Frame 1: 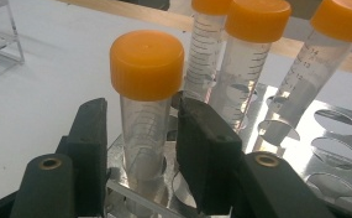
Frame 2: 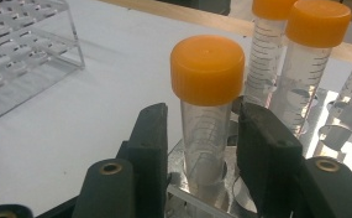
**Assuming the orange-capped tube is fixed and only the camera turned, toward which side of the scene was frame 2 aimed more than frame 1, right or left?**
left

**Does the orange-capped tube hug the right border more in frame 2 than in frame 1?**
yes

